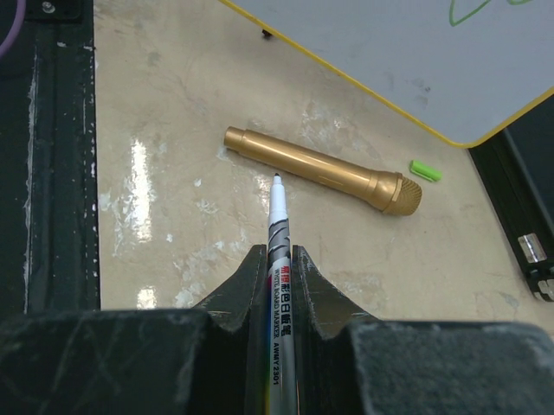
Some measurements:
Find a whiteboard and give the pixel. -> (389, 60)
